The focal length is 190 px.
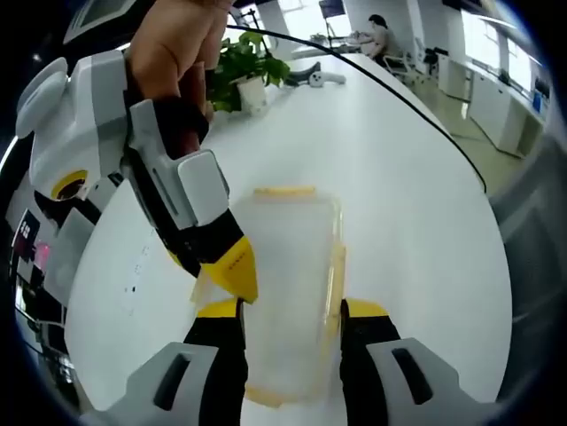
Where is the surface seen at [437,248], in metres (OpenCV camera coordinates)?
(0.175, 0.041, 0.168)

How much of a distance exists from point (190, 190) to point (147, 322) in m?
0.288

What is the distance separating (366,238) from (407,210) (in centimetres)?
7.0

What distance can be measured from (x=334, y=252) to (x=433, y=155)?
10.07 inches

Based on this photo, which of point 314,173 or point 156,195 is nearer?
point 156,195

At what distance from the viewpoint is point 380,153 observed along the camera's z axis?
0.282 metres

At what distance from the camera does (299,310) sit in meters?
0.176

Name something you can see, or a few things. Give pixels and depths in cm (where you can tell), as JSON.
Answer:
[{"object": "white table", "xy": [398, 177], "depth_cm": 24.3}, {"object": "clear plastic container", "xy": [289, 285]}, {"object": "potted plant", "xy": [244, 76], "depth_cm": 42.5}]

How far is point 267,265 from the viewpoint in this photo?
216 millimetres

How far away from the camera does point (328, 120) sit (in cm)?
38.7

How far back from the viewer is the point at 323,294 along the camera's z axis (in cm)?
18.0

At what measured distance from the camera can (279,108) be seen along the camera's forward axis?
0.500 meters

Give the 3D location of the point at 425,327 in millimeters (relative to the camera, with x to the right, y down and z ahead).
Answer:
(137, 114, 124)

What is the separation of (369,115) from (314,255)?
1.155 feet

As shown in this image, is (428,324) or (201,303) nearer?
(428,324)

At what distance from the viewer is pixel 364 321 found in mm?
71

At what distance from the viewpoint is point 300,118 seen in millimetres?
424

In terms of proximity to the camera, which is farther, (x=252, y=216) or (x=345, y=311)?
(x=252, y=216)
